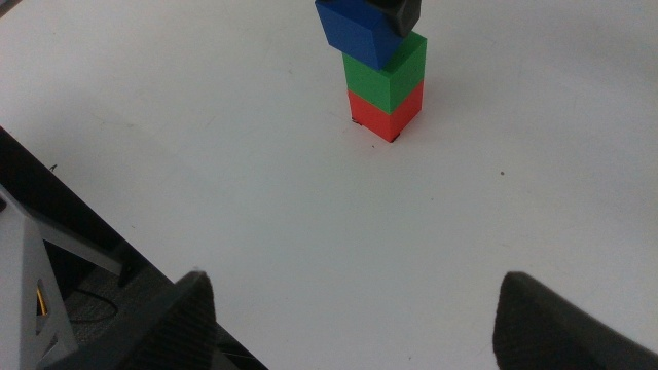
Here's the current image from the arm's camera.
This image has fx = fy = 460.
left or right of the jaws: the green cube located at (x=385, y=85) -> right
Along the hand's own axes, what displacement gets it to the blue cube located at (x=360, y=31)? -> right by 1.4 centimetres, then up by 5.8 centimetres, then forward by 24.3 centimetres
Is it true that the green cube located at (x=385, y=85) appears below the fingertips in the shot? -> no
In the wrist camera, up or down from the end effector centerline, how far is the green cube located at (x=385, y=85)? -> up by 1.4 centimetres
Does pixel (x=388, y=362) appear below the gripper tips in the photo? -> yes
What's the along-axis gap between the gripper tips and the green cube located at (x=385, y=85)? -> 28.5 centimetres
